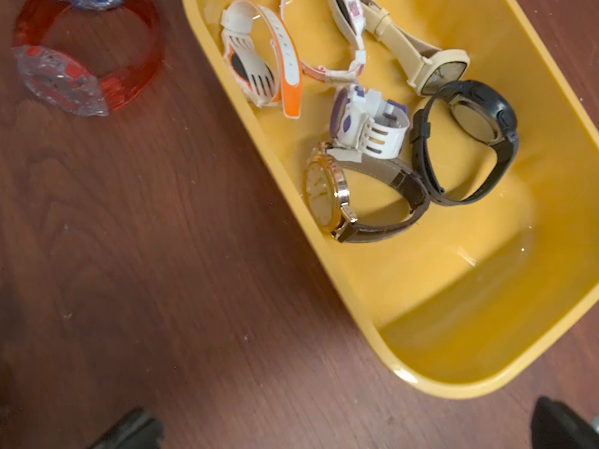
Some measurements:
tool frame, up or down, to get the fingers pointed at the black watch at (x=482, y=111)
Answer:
Up
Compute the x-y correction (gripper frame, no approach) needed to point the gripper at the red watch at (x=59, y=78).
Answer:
5.4 inches left / 1.9 inches up
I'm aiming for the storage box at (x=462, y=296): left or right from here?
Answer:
Right
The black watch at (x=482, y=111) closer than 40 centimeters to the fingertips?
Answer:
Yes
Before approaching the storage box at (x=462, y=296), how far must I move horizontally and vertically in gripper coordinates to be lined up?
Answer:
2.6 inches right / 2.9 inches down
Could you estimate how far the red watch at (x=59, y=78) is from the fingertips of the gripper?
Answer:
7.6 inches
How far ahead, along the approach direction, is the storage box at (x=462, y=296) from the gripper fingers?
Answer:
4.8 inches
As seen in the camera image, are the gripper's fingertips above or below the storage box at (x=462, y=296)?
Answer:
Below
